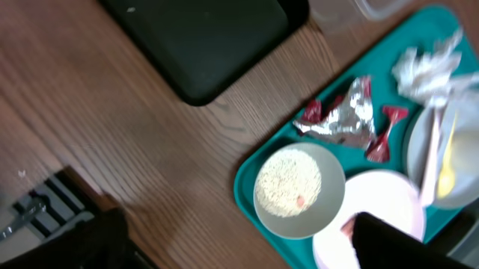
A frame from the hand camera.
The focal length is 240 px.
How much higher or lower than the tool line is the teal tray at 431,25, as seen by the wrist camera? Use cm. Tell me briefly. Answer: Approximately 6.1 centimeters up.
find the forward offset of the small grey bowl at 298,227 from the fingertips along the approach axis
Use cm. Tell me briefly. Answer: 16.2 centimeters forward.
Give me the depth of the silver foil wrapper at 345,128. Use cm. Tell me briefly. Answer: Close to 31.7 centimeters.
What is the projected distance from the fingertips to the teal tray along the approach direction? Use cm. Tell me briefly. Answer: Roughly 32.5 centimeters ahead of the tips.
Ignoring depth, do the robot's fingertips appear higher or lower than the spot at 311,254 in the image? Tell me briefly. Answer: In the image, the robot's fingertips appear higher than the spot at 311,254.
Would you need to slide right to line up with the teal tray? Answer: yep
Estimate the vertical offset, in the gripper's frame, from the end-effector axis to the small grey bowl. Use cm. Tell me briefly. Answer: Moving 17.7 centimeters down aligns it.
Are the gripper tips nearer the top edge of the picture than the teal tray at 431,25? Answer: Nope.
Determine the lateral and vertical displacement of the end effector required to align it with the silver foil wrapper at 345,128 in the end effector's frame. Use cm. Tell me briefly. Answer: Move 13.8 centimeters right and 5.9 centimeters down.
